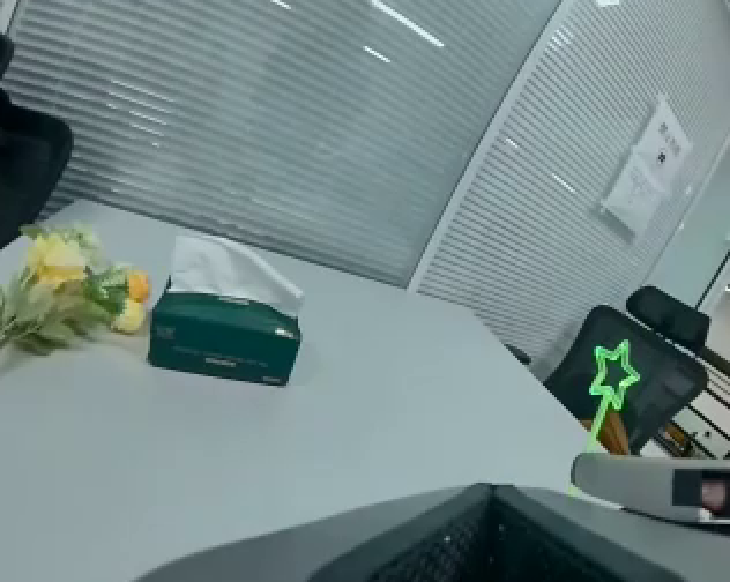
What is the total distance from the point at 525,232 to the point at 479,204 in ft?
0.638

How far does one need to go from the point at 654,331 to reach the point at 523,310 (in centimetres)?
56.6

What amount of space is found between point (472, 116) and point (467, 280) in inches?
17.92

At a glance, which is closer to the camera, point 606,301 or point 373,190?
point 373,190

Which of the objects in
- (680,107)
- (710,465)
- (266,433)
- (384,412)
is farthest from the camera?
(680,107)

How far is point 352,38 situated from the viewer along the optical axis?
0.669 meters

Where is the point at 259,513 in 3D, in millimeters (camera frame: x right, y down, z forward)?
(-97, 180, 268)

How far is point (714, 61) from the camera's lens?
79.3cm

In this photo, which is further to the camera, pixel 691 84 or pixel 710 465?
pixel 691 84

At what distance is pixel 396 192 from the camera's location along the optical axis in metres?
0.840

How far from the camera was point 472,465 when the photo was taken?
0.396 metres

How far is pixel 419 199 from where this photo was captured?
2.823 ft

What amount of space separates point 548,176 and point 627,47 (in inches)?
19.73

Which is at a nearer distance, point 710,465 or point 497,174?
point 710,465

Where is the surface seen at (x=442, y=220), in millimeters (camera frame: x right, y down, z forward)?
(192, -185, 885)

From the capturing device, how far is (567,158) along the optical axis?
887 millimetres

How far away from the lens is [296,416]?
39.0 centimetres

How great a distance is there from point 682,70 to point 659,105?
19.9cm

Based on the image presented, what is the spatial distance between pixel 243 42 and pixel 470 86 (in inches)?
19.57

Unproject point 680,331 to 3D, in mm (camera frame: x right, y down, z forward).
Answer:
(1121, 134, 916)

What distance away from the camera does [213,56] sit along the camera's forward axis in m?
0.634

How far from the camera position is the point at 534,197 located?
923mm

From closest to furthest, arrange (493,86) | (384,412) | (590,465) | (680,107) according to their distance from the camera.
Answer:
1. (590,465)
2. (384,412)
3. (493,86)
4. (680,107)
